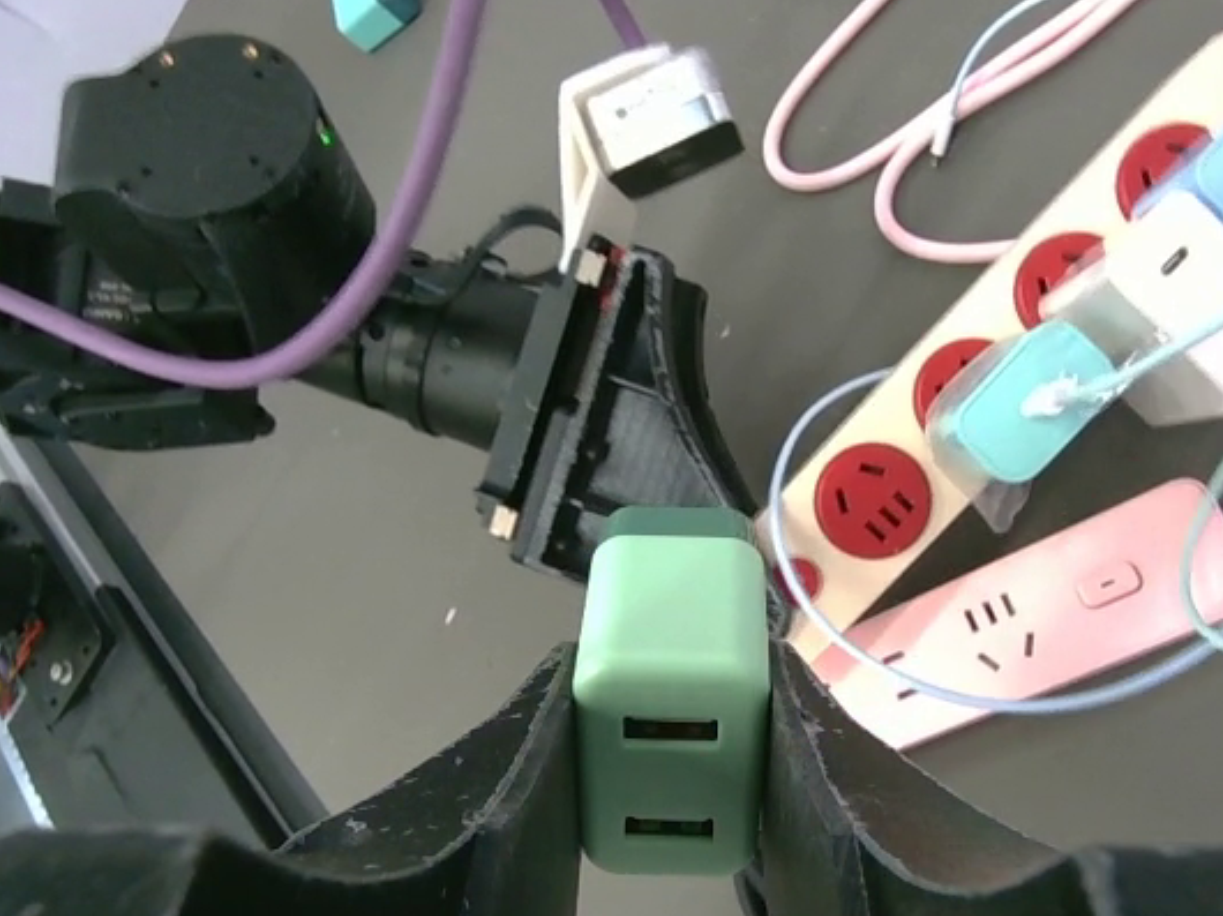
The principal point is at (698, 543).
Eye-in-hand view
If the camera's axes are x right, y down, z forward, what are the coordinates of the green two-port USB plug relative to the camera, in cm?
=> (-0.3, 2.0, 11.9)
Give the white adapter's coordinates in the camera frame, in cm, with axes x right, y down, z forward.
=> (13.3, -5.0, 23.1)
